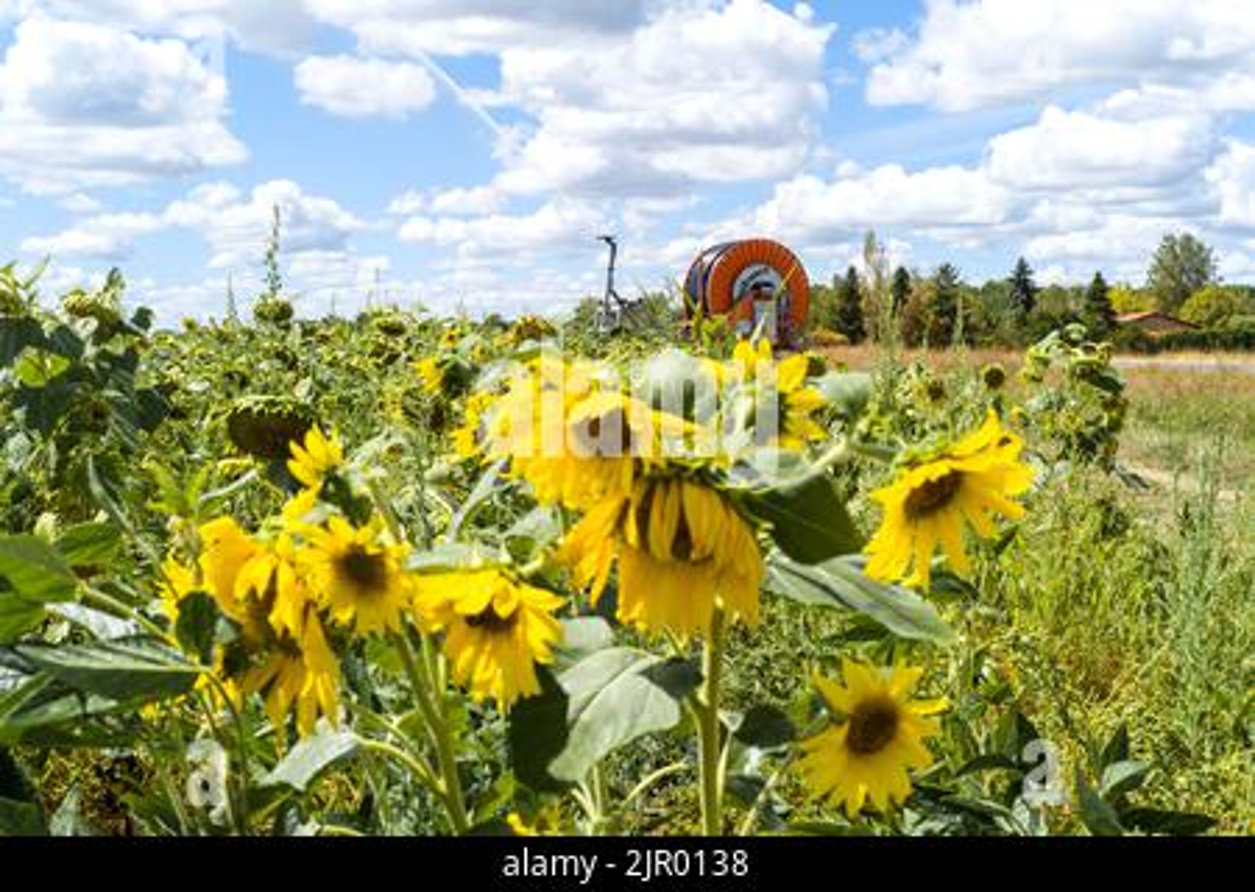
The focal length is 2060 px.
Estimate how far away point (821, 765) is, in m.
2.119
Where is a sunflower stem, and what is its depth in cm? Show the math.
Location: (712, 728)
Edge pixels: (709, 834), (715, 609)
Size in the image = sqrt((715 - 709)**2 + (834 - 609)**2) = 225 px
Real size ~ 21.9 cm
Distance from the camera = focal length * real size / size in the image = 2060 * 21.9 / 225 = 200.5 cm
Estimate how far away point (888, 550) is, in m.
2.024
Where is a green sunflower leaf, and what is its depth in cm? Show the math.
Location: (857, 595)
Edge pixels: (768, 564), (952, 631)
Size in the image = sqrt((952 - 768)**2 + (631 - 564)**2) = 196 px
Real size ~ 18.6 cm
Distance from the camera = focal length * real size / size in the image = 2060 * 18.6 / 196 = 195.5 cm
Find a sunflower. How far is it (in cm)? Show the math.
Location: (670, 556)
Edge pixels: (570, 536), (759, 578)
Size in the image = sqrt((759 - 570)**2 + (578 - 536)**2) = 194 px
Real size ~ 17.4 cm
Distance from the camera = focal length * real size / size in the image = 2060 * 17.4 / 194 = 184.8 cm
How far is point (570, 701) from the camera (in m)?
1.913
